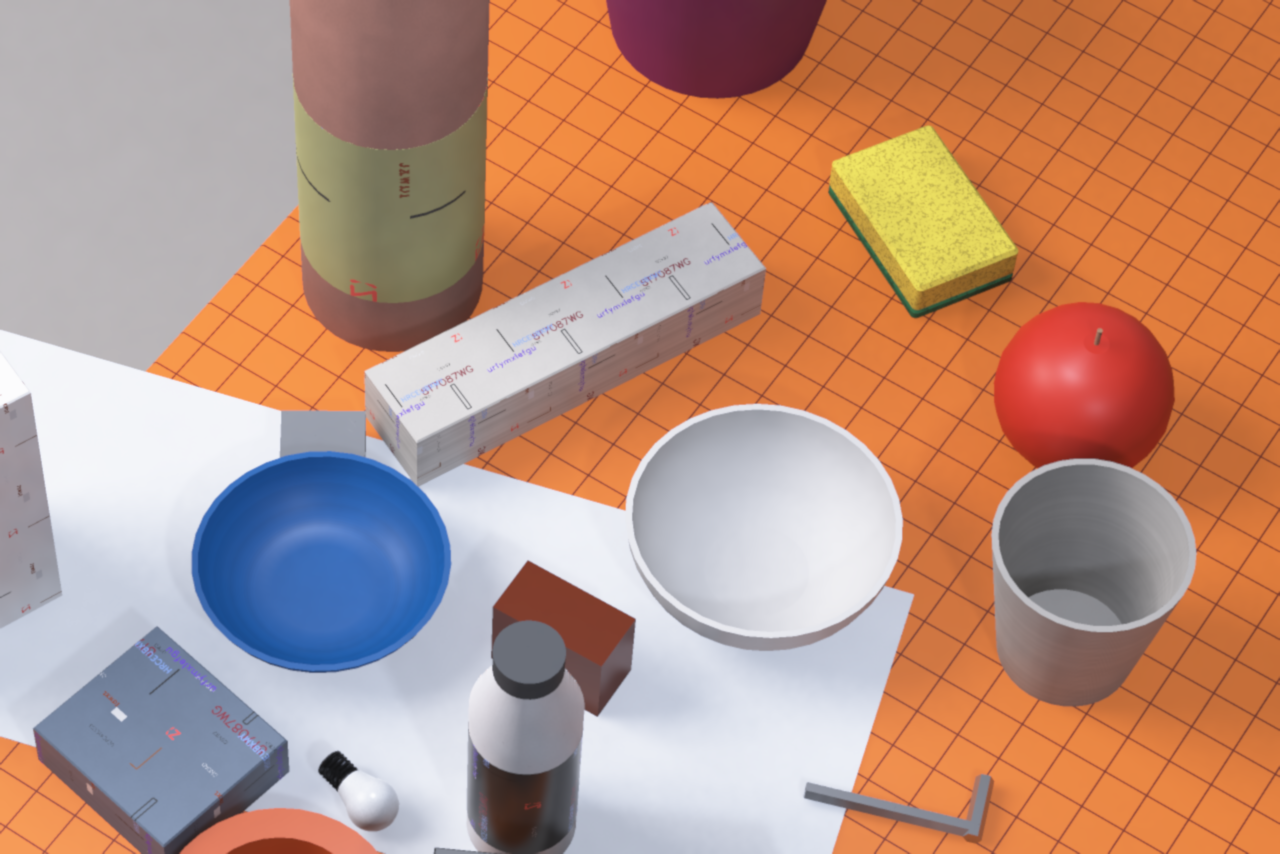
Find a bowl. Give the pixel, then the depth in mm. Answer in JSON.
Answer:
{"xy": [321, 561], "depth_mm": 1675}

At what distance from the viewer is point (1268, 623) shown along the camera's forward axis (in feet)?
5.535

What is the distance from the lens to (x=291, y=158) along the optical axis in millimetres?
2683

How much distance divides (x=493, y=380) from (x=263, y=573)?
0.139 metres

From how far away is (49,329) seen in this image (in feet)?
8.482

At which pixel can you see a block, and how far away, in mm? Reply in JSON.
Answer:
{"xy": [580, 627], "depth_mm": 1615}

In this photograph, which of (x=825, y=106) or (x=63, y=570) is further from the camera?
(x=825, y=106)

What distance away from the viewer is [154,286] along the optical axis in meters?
2.611

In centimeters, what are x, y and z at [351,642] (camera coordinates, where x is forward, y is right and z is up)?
(165.1, -13.1, -9.8)

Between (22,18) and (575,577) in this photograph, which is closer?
(575,577)

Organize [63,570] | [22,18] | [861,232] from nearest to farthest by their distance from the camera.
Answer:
1. [63,570]
2. [861,232]
3. [22,18]

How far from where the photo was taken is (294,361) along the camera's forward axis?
5.720 ft

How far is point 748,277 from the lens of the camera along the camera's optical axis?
1737mm

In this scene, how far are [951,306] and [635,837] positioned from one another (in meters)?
0.334

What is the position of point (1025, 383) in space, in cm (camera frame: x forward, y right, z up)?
(168.0, 17.8, 2.0)

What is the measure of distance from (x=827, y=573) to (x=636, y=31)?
31.1cm

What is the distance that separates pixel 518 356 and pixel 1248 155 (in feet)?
1.328

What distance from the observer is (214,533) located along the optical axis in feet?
5.445

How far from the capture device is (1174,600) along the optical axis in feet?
5.208
